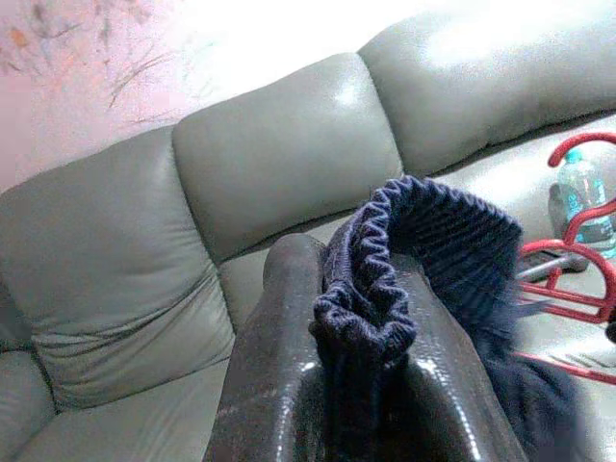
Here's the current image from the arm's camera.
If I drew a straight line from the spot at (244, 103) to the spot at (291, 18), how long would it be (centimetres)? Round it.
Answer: 29 centimetres
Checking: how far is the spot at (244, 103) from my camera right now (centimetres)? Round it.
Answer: 89 centimetres
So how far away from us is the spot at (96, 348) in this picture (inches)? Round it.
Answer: 36 inches
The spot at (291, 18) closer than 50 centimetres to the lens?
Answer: nope
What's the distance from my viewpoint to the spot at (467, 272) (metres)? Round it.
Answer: 0.11 metres
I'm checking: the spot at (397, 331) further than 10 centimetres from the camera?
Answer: nope
